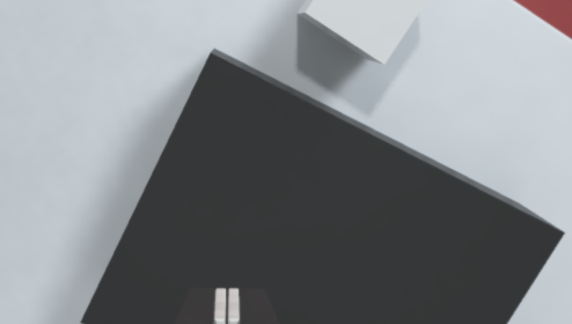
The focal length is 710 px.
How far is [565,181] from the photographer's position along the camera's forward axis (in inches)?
16.53

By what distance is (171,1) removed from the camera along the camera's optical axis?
386 millimetres

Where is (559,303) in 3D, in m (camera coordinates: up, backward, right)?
(-0.085, -0.434, 0.163)

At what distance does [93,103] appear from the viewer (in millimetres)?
393

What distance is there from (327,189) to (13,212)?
18.6cm

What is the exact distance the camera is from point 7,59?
0.386m

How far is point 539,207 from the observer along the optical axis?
0.422 meters

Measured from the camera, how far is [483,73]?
40.5 cm

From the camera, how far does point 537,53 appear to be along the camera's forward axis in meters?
0.405

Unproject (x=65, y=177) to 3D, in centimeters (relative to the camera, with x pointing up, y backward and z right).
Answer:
(-0.9, -40.0, -12.6)

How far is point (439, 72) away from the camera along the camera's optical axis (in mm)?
403

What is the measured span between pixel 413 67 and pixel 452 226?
9.6 centimetres
